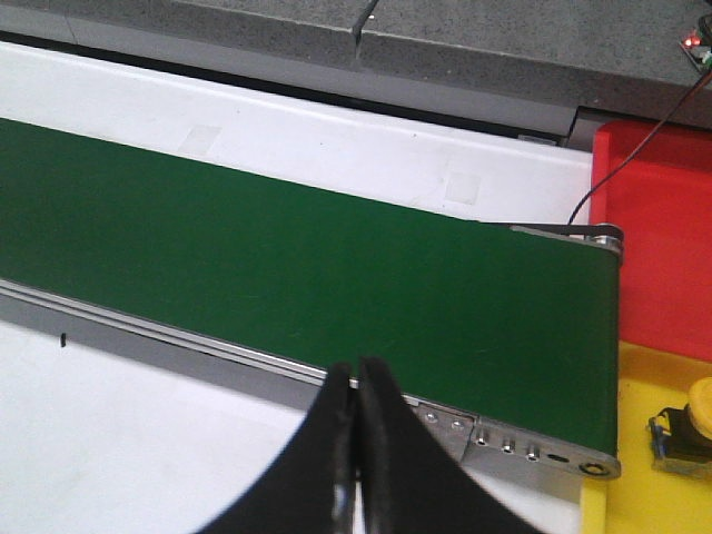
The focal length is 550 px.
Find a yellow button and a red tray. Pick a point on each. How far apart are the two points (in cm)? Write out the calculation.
Yellow button: pixel (701, 392), depth ≈ 32.0 cm
Red tray: pixel (659, 199), depth ≈ 51.8 cm
Gap in the image plane ≈ 15.6 cm
Depth gap = 51.8 - 32.0 = 19.8 cm
Distance = √(gap in the image plane² + depth gap²) = √(15.6² + 19.8²) = 25.2 cm
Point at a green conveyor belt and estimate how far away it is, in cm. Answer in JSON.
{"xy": [491, 319], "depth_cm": 35.5}
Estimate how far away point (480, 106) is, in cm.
56.7
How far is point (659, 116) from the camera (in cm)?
50.1
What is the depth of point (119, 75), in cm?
65.5
